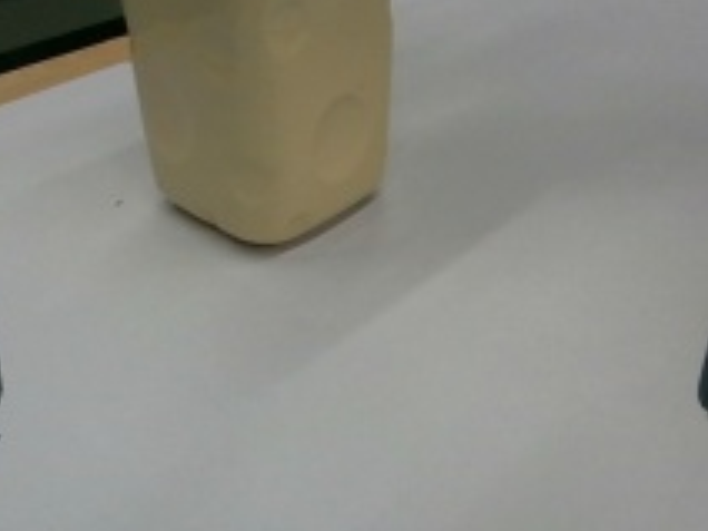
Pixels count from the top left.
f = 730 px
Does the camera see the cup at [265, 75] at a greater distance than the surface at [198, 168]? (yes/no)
No
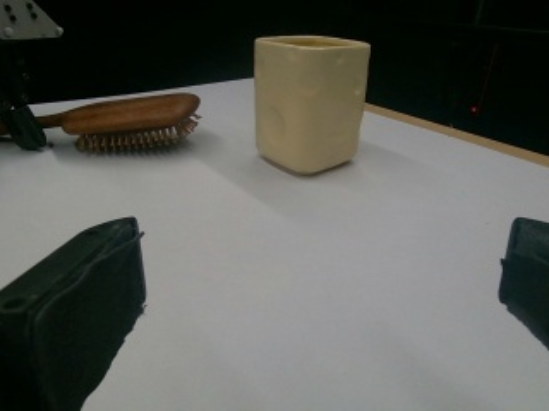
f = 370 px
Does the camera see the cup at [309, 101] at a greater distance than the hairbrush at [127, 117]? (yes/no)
No
